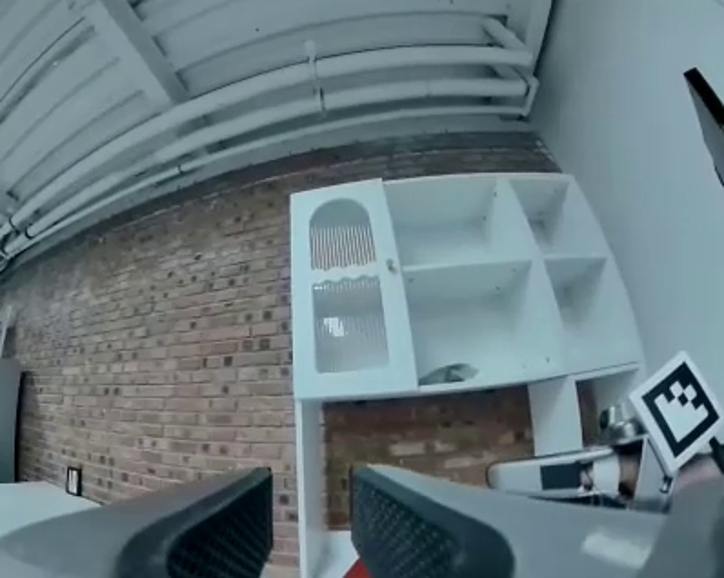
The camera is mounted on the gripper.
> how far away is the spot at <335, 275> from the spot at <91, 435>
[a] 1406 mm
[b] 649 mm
a
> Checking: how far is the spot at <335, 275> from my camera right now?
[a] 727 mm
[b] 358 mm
a
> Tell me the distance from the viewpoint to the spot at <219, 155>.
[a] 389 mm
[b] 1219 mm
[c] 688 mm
b
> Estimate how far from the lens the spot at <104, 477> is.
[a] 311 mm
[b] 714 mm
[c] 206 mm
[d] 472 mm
b
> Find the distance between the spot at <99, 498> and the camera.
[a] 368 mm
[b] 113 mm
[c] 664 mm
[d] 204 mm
c
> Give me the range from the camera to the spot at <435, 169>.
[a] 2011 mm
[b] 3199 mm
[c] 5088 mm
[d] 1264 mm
d
